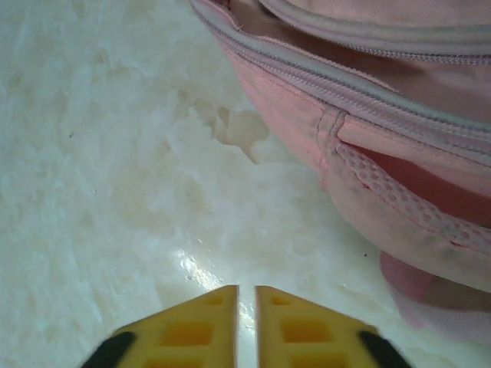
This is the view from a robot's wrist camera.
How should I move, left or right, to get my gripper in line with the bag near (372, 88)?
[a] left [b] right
b

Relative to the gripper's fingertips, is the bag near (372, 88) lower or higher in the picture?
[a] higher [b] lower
a

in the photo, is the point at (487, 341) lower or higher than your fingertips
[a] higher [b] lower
b

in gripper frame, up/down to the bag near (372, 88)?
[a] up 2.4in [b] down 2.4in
a

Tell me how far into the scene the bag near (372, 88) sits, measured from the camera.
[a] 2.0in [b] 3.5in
b

